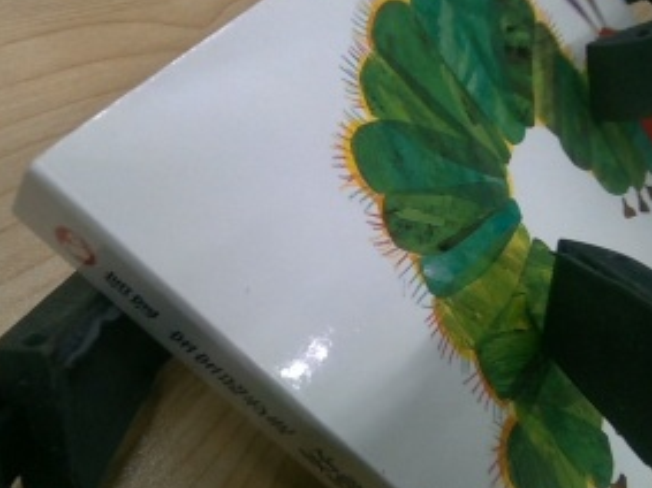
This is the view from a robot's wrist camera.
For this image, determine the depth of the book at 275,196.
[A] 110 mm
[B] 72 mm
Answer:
[B] 72 mm
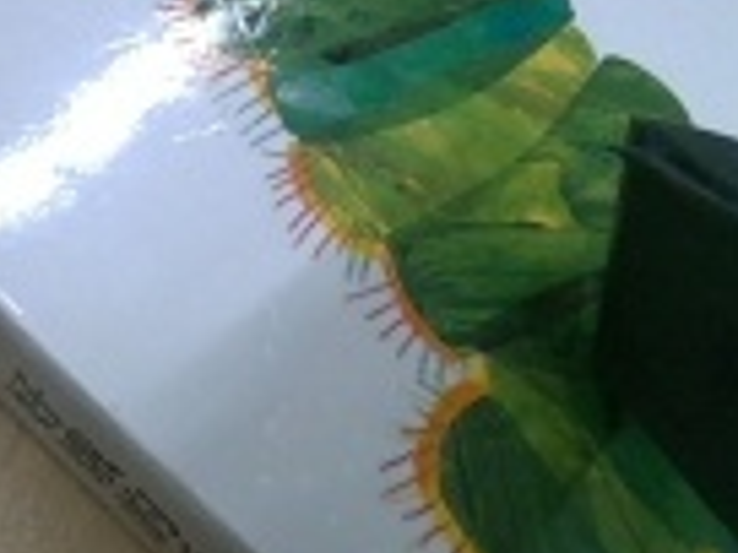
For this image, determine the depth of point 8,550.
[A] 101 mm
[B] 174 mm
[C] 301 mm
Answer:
[A] 101 mm
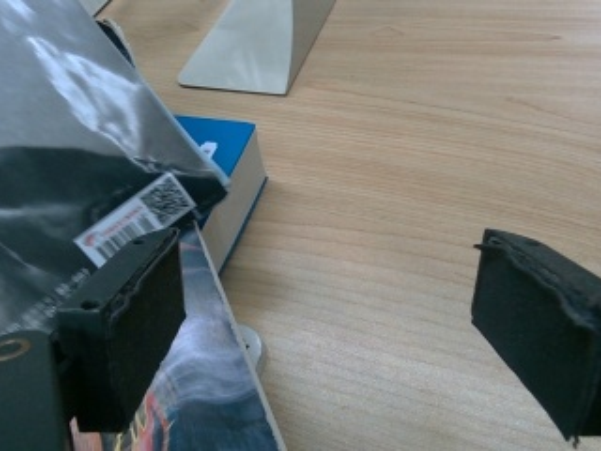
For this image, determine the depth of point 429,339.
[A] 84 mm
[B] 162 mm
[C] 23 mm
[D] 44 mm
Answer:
[B] 162 mm
